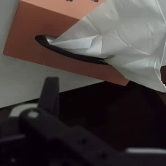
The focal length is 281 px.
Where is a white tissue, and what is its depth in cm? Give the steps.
Position in the image: (133, 33)
Edge pixels: (96, 7), (153, 89)
Apparent size = sqrt((153 - 96)**2 + (89 - 7)**2) = 100 px
Physical size ~ 14.7 cm
Depth = focal length * physical size / apparent size = 281 * 14.7 / 100 = 41.3 cm
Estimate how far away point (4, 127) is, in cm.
11.4
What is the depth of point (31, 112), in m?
0.12
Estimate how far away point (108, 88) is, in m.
0.78
